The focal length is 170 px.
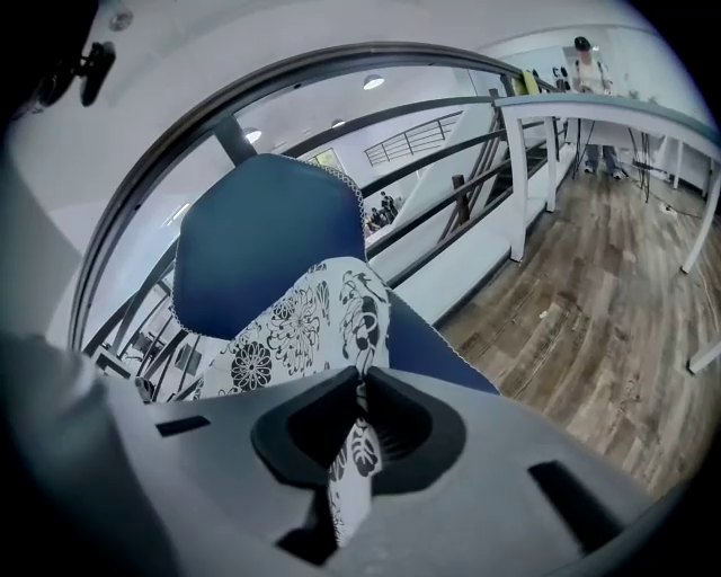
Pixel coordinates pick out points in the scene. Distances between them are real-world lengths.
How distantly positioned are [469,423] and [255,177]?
34.5 centimetres

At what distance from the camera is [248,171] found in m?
0.210

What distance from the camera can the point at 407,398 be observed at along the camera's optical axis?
67 mm

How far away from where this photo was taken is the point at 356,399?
95 mm

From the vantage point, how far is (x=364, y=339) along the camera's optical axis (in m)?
0.113

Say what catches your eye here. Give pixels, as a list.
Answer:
- cushion [270,237]

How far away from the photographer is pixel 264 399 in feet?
0.202

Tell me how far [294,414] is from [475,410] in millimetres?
72

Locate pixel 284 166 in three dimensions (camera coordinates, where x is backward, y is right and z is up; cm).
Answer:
(-21.3, -11.7, 18.1)

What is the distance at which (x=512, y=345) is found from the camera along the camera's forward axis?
0.409 m

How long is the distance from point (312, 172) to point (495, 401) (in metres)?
0.301

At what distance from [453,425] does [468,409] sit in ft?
0.042

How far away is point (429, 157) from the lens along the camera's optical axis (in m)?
0.378

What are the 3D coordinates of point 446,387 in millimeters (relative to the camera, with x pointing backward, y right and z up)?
(-72, 42, -50)

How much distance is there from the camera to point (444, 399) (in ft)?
0.206
